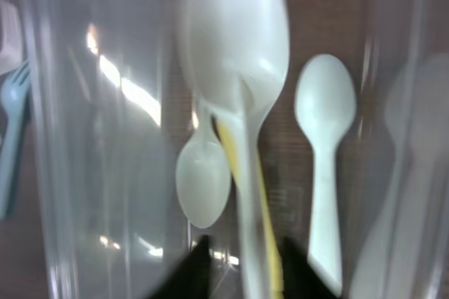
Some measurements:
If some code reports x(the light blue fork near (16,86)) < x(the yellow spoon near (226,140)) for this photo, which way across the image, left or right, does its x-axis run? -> right
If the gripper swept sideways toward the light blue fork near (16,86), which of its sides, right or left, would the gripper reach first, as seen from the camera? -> right
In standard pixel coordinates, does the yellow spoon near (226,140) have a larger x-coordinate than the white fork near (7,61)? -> yes
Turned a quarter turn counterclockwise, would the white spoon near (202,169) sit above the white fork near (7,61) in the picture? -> yes
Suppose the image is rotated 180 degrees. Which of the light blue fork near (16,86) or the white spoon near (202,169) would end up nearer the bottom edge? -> the light blue fork
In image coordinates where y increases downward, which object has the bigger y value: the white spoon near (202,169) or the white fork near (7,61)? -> the white spoon
